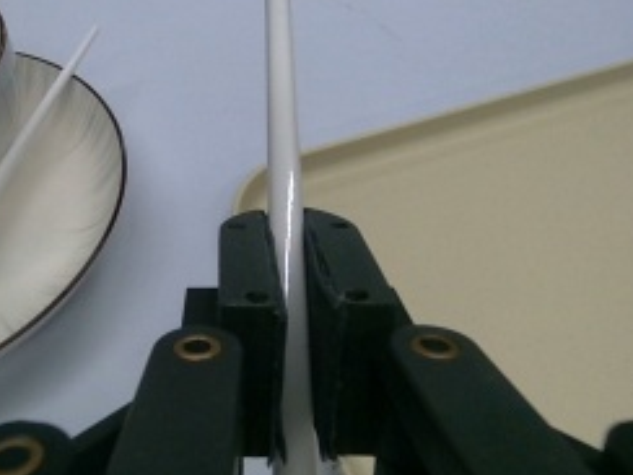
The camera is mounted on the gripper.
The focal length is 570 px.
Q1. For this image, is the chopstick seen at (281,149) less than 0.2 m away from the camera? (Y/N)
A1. Y

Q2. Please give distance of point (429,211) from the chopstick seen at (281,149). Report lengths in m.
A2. 0.149 m

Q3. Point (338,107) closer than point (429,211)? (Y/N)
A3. N

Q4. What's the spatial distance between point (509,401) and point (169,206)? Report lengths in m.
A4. 0.201 m

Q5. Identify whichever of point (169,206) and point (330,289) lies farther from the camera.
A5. point (169,206)

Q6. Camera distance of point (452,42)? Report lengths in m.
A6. 0.335 m

